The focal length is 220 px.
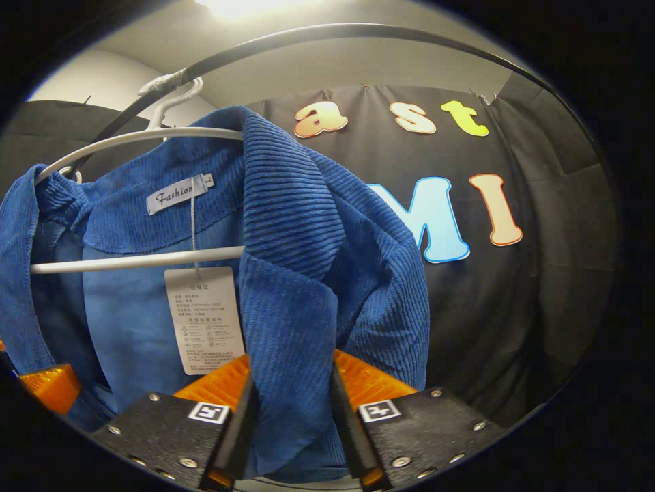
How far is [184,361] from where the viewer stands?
10.8 cm

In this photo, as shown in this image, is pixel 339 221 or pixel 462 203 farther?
pixel 462 203

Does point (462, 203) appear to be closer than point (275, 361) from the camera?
No

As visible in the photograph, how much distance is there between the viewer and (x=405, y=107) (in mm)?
752

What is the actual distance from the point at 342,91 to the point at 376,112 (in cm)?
26.8

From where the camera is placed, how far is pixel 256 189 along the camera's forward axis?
100mm

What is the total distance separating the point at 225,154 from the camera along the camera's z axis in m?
0.128

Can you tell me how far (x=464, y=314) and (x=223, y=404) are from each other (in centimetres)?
69.8

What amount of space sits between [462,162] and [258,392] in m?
0.902

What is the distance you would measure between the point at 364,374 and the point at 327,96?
119.1cm

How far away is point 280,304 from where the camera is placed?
9.7 cm

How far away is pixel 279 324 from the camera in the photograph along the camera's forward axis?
0.096 metres

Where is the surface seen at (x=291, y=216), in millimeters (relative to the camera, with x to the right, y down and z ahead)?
(-18, -17, 108)

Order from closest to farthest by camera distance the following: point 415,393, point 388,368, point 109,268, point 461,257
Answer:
point 415,393, point 109,268, point 388,368, point 461,257

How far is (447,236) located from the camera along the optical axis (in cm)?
60.5

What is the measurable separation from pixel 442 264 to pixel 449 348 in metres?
0.296

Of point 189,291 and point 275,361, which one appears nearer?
point 275,361

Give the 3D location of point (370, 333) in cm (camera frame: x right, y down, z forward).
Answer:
(3.2, 6.8, 13.9)

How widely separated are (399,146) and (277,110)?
642mm

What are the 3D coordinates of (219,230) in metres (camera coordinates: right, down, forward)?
(-0.070, -0.012, 0.130)

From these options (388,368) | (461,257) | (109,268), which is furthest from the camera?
(461,257)

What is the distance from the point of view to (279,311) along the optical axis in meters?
0.097

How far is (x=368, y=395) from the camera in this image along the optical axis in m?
0.073
